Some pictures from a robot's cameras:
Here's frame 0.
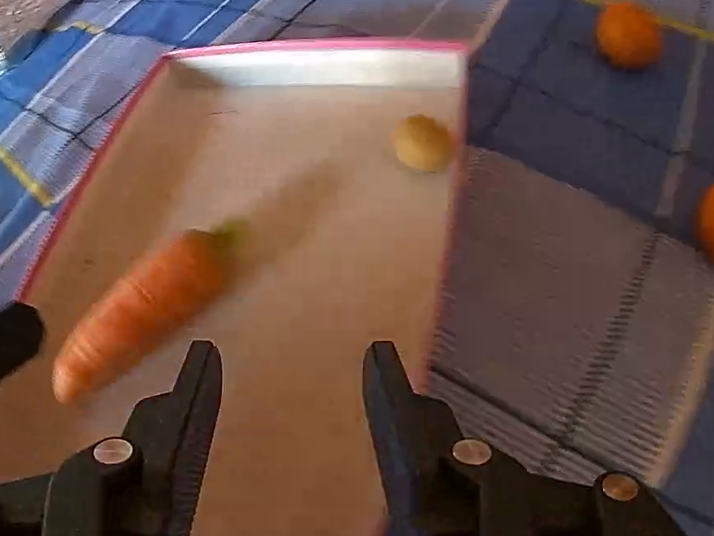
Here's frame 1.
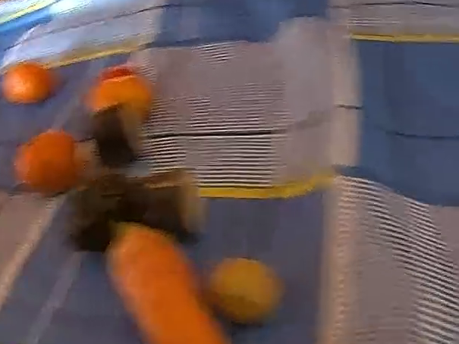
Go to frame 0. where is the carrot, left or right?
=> left
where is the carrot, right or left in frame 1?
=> left
